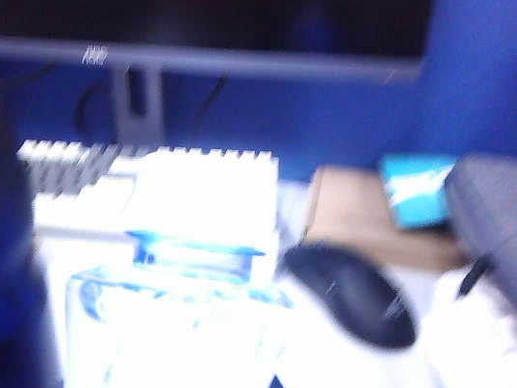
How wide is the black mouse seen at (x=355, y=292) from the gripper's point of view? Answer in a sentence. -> My estimate is 4.6 centimeters.
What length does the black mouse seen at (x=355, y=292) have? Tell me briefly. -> 10.4 centimeters end to end.
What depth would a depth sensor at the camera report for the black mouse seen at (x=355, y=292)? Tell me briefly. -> Looks like 32.6 centimeters.
